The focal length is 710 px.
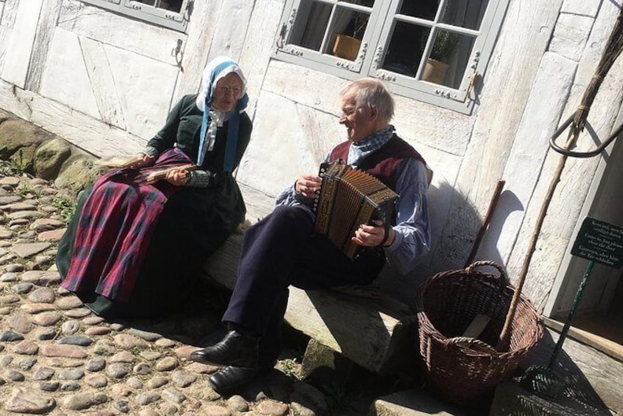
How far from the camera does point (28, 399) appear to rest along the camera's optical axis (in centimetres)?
304

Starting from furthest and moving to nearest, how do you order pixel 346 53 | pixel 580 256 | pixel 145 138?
pixel 145 138 → pixel 346 53 → pixel 580 256

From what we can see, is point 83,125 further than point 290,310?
Yes

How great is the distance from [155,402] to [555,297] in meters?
2.08

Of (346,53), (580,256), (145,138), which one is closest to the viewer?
(580,256)

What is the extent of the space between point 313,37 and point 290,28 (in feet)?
0.55

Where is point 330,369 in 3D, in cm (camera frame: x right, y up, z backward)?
(10, -85, -372)

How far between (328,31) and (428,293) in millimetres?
1983

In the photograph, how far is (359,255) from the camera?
11.9 ft

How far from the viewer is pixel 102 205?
4134mm

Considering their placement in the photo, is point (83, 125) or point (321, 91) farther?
point (83, 125)

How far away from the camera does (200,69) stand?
542cm

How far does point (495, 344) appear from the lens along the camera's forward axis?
3715 millimetres

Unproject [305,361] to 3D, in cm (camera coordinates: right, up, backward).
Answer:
(-3, -82, -378)

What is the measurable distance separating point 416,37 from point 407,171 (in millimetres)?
1128

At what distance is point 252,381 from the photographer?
11.8ft

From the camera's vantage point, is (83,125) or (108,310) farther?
(83,125)

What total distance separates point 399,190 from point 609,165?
3.55 ft

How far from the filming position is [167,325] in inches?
161

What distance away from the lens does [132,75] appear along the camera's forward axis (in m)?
5.82

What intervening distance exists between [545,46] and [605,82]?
386 millimetres

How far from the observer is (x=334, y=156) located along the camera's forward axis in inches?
157

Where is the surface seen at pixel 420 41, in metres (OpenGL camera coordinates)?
(0.67, 1.03, -4.37)
